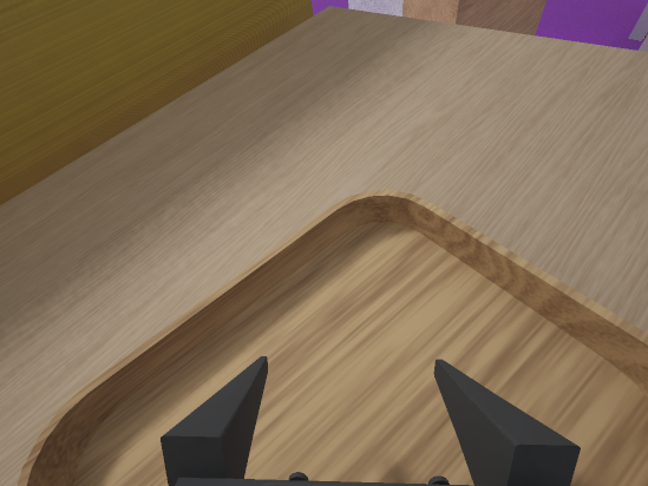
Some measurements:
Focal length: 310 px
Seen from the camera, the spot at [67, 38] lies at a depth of 15 in.
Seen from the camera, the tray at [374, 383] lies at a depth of 7 in.
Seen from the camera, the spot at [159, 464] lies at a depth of 7 in.
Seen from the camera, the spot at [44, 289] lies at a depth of 11 in.
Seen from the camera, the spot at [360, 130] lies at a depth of 13 in.
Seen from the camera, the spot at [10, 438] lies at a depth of 8 in.
